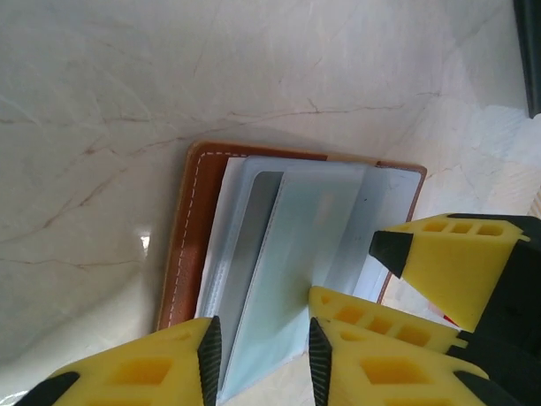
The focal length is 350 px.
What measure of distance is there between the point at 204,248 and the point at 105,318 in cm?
3.3

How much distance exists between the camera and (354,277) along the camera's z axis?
180mm

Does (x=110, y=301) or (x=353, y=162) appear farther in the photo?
(x=353, y=162)

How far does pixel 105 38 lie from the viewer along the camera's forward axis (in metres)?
0.070

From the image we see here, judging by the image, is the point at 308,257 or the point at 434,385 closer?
the point at 434,385

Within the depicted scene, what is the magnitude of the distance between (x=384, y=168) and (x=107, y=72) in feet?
0.408

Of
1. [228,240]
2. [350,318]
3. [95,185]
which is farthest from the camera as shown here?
[350,318]

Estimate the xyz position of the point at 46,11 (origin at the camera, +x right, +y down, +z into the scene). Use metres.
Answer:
(-0.041, -0.035, 0.062)

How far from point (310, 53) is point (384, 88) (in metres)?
0.051

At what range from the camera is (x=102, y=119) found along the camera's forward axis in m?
0.075

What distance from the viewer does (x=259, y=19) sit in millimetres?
93

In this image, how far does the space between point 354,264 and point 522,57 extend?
0.208 metres

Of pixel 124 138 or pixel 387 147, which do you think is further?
pixel 387 147

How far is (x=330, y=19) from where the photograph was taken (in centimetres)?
11.1

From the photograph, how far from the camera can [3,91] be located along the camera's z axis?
62 millimetres

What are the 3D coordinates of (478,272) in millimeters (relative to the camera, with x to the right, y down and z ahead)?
(90, 30, 150)

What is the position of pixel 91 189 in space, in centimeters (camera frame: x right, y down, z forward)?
(-4.1, -0.3, 7.9)

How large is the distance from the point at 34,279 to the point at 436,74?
0.185 metres

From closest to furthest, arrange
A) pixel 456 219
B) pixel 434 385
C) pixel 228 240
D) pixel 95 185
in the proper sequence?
pixel 434 385 → pixel 95 185 → pixel 228 240 → pixel 456 219

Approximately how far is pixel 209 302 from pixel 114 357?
4.3 centimetres

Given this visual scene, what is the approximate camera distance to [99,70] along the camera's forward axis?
71mm

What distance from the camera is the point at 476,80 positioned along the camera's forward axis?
0.211 meters

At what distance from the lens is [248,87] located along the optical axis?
3.88 inches
